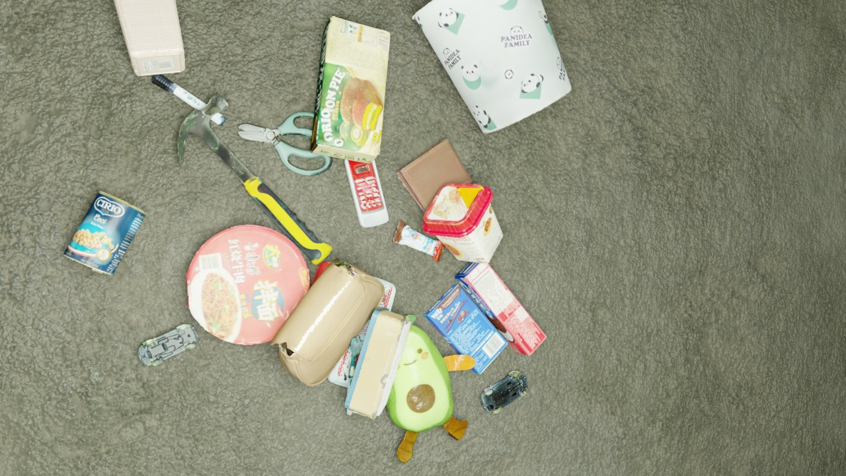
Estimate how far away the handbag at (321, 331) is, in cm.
97.1
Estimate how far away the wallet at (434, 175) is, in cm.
115.3
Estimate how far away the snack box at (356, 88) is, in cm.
107.5
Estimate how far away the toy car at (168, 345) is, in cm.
96.6
